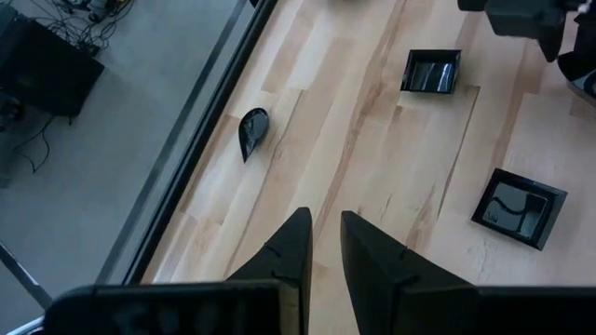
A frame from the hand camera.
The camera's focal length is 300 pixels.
the glossy black teardrop-shaped plate located at (253, 128) tip-to-tip length = 65 millimetres
depth reading for the square mini plate located at (520, 205) = 295 millimetres
measured distance the square mini plate located at (520, 205) to the glossy black teardrop-shaped plate located at (253, 128) = 344 millimetres
